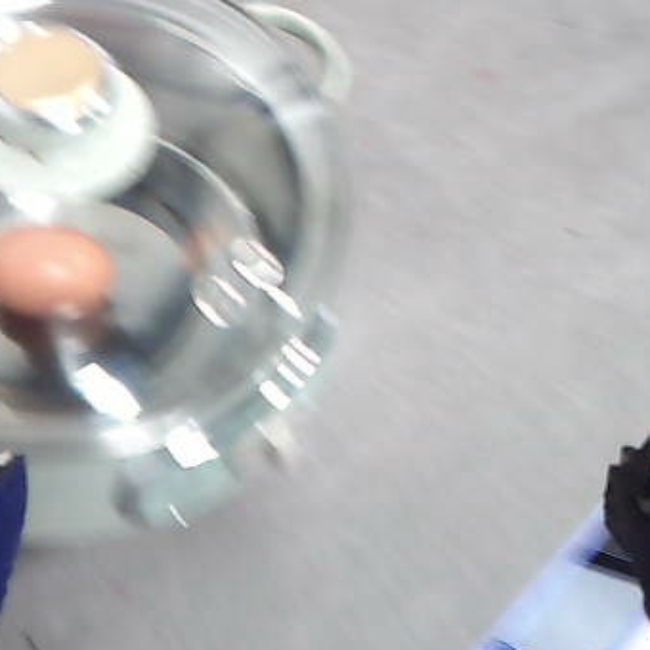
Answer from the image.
### distance from fingertips to the egg at (43, 270)? Reply in plain English.
Close to 22.4 cm.

### Check whether the lid sits less than 30 cm away from the jaw tips.
Yes.

